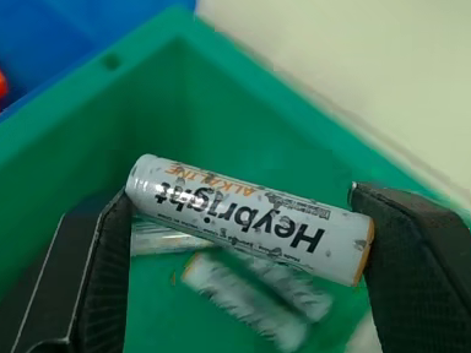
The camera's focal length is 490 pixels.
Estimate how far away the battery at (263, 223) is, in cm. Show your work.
Real span ≈ 4.7 cm
Endpoints: (127, 185), (366, 253)
Span in pixels = √((366 − 127)² + (253 − 185)²) = 248 px
Distance from the camera = focal length × real span / span in pixels = 490 × 4.7 / 248 = 9.3 cm
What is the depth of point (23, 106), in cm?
13.8
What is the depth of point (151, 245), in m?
0.187
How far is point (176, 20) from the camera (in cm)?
15.7
